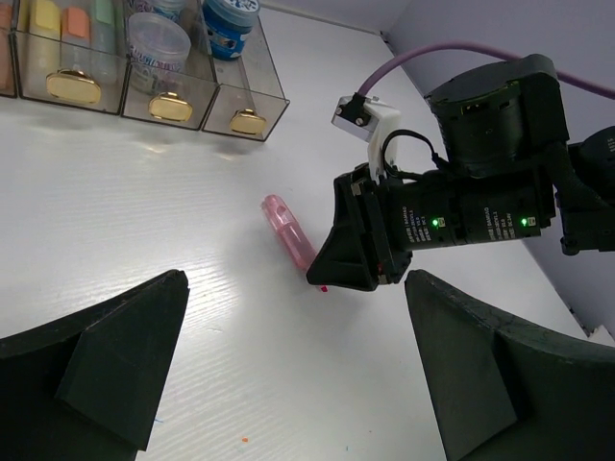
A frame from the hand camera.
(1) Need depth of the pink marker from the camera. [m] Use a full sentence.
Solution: The distance from the camera to the pink marker is 0.385 m.
